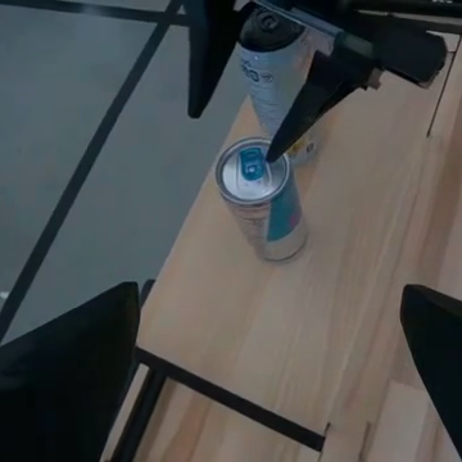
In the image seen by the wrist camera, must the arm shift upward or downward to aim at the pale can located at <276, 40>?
up
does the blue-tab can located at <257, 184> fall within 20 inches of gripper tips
yes
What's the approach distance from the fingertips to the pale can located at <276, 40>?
8.7 inches
